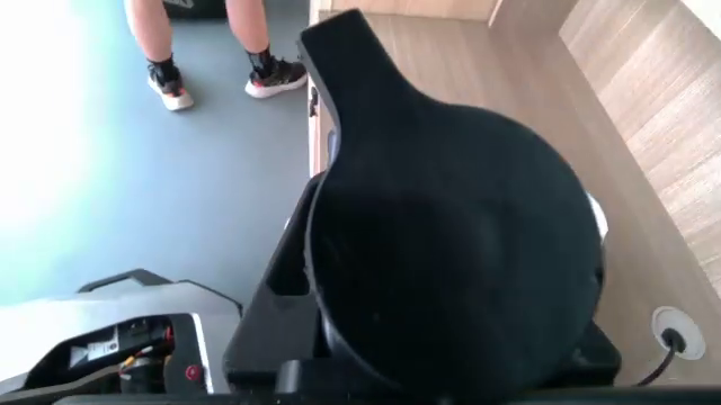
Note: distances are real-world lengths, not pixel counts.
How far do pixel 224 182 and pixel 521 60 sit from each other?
1020mm

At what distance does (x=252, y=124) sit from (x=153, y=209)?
19.95 inches

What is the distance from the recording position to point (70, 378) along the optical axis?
30.12 inches

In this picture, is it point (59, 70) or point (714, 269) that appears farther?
point (59, 70)

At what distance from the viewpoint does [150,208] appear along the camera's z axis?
1.209 metres

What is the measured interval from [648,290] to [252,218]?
3.529ft

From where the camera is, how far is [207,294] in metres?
0.881

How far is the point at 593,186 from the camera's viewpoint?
1.801 ft

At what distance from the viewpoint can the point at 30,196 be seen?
116.2 centimetres

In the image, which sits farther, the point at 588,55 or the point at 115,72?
the point at 115,72

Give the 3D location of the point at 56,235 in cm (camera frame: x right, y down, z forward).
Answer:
(-92.6, 10.7, 111.1)

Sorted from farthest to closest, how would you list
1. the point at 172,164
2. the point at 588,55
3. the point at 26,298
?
the point at 172,164
the point at 26,298
the point at 588,55

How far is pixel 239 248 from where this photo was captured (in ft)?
3.879

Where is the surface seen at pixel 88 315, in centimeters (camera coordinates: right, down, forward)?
(-60.7, 25.8, 81.3)

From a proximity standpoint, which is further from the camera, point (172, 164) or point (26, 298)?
point (172, 164)

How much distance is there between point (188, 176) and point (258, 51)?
1.722 ft

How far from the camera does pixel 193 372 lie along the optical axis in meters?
0.761

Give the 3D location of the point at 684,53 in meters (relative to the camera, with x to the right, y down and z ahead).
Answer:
(0.437, -0.198, 0.487)

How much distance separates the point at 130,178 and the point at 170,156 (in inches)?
6.01

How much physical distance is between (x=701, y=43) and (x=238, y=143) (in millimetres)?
1317

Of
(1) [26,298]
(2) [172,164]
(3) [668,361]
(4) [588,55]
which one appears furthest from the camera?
(2) [172,164]

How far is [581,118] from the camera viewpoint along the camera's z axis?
0.639 metres

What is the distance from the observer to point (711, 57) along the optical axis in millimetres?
454
